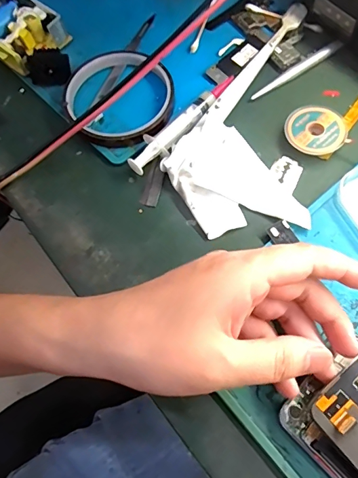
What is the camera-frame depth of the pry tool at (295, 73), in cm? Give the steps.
Edge pixels: (250, 98), (341, 42)
Physical size across the line of sight ≈ 8.9 cm
Size in pixels = √((341 - 250)² + (98 - 42)²) = 107 px
Focal length ≈ 410 px
Distance = focal length · physical size / size in pixels = 410 · 8.9 / 107 = 34.1 cm
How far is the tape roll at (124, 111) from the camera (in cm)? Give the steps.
Edge pixels: (62, 97), (174, 97)
Physical size across the line of sight ≈ 8.7 cm
Size in pixels = 174 - 62 = 112 px
Distance = focal length · physical size / size in pixels = 410 · 8.7 / 112 = 31.8 cm
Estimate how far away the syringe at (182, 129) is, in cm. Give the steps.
Edge pixels: (130, 167), (233, 77)
Physical size across the line of sight ≈ 10.6 cm
Size in pixels = √((233 - 130)² + (167 - 77)²) = 137 px
Distance = focal length · physical size / size in pixels = 410 · 10.6 / 137 = 31.7 cm
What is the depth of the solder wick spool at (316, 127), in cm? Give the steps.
Edge pixels: (284, 130), (348, 131)
Physical size across the line of sight ≈ 4.9 cm
Size in pixels = √((348 - 284)² + (131 - 130)²) = 64 px
Distance = focal length · physical size / size in pixels = 410 · 4.9 / 64 = 31.4 cm
